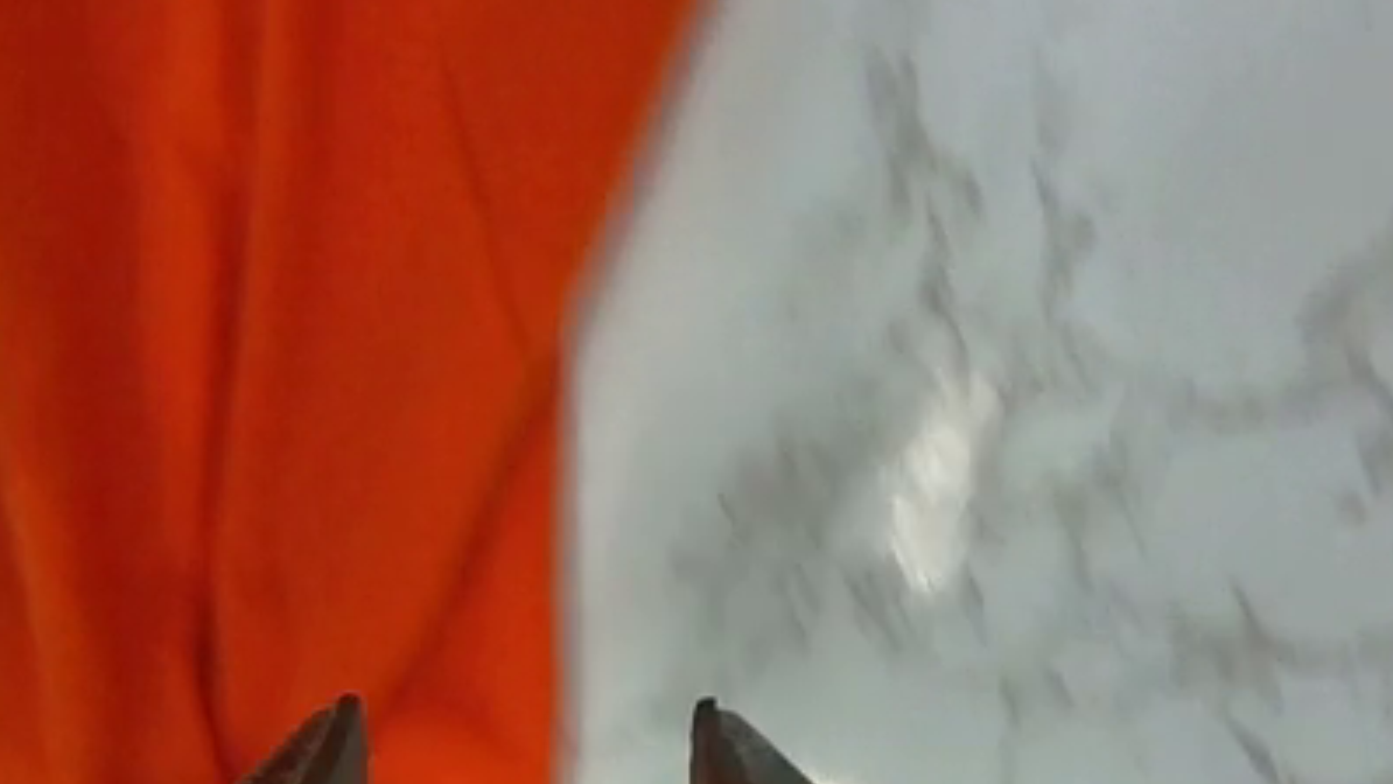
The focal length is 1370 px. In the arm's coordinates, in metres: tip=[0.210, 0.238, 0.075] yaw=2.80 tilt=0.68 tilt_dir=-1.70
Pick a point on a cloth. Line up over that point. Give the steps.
Cloth: at (148, 103)
Going straight down, the gripper lands at: (599, 603)
Offset right in the image ≈ -0.061 m
Offset up in the image ≈ 0.074 m
Image right, in the arm's axes = (cos(yaw), sin(yaw)) = (cos(2.80), sin(2.80)) = (-0.942, 0.335)
Image up, in the arm's axes = (-sin(yaw), cos(yaw)) = (-0.335, -0.942)
Move = offset right × image right + offset up × image up = -0.061 × (-0.942, 0.335) + 0.074 × (-0.335, -0.942) = (0.033, -0.090) m
New position = tip + move = (0.210, 0.238) + (0.033, -0.090) = (0.243, 0.148) m
Distance to move = √(0.033² + (-0.090)²) = 0.096 m
Lined up before the move (within 0.02 m)? 0.096 ≥ 0.02, so no
